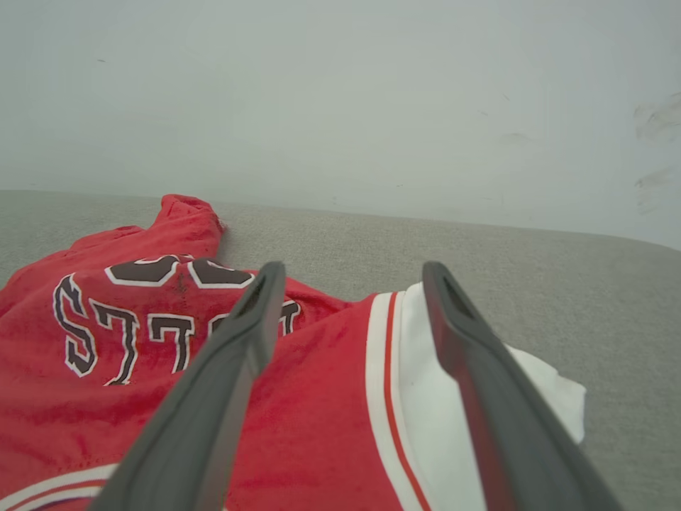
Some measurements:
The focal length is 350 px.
(1) I want to know how far the pale wall @ (352, 91) is from the camera. A rough figure will do. Reply in plain English.
Solution: I'd estimate 0.50 meters.
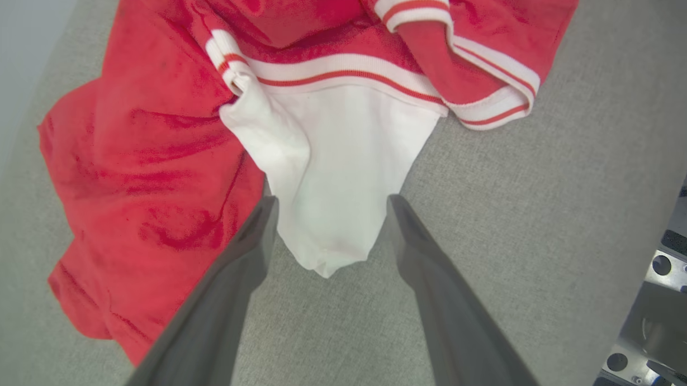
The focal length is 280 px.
(2) I want to know how far the spot at pixel (179, 61) is from the camera. A rough figure will do. Reply in plain English.
Solution: I'd estimate 0.14 meters.
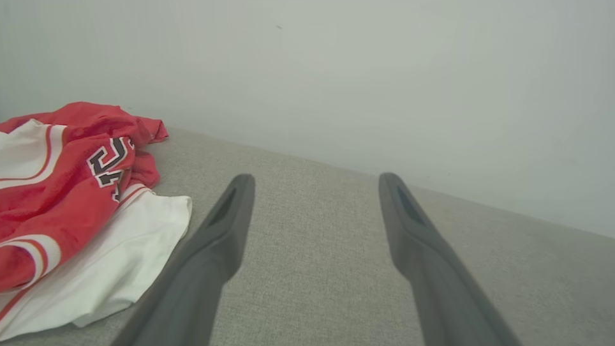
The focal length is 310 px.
(3) I want to know how far the garment @ (29, 222) is from the camera. A rough figure will do. Reply in plain English.
Solution: I'd estimate 0.25 meters.
